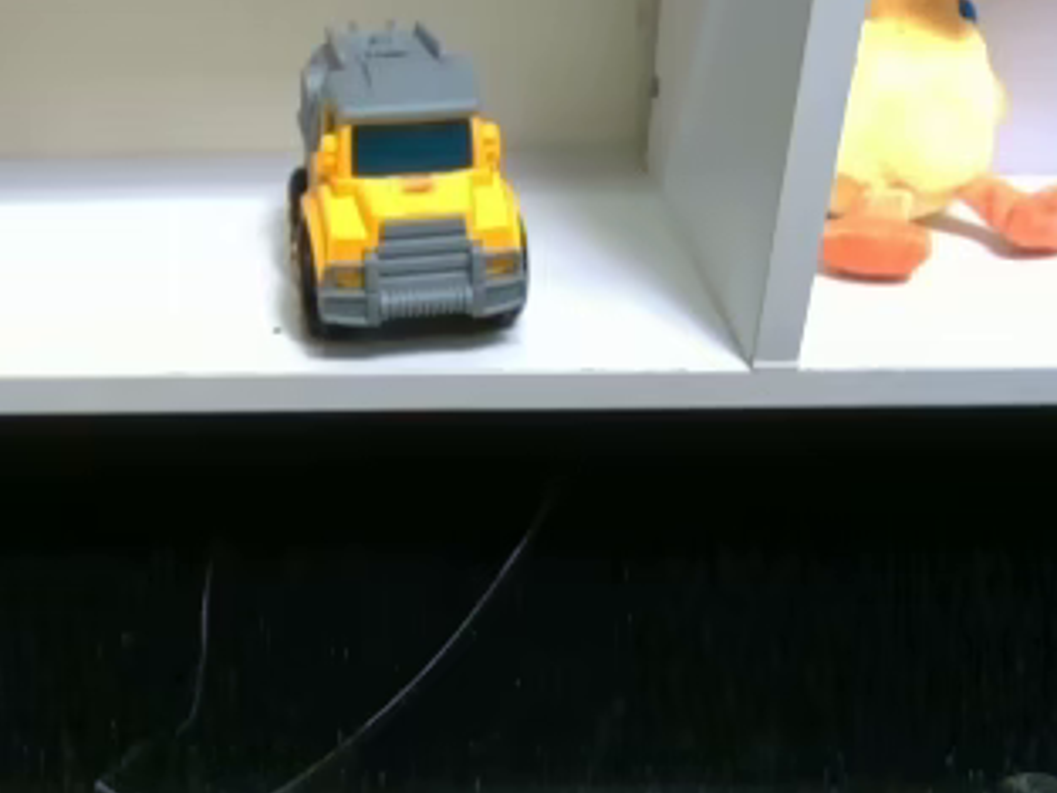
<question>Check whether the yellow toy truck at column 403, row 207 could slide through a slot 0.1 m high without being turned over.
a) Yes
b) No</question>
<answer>a) Yes</answer>
